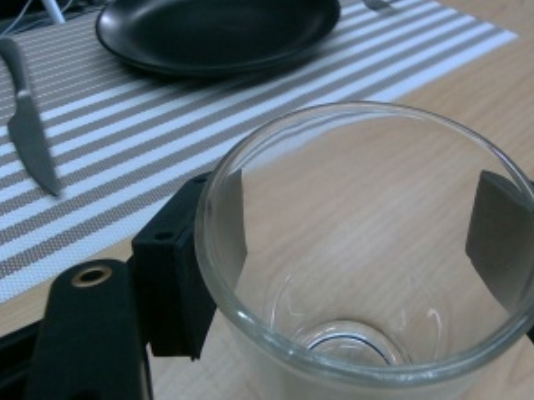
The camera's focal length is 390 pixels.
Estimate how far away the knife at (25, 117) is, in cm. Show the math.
Physical span ≈ 2.2 cm
Edges: (7, 123), (38, 114)
Span in pixels = √((38 - 7)² + (123 - 114)²) = 32 px
Depth = focal length · physical span / span in pixels = 390 · 2.2 / 32 = 26.8 cm
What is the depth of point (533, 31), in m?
0.384
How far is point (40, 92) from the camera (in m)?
0.303
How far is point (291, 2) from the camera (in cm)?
38.6
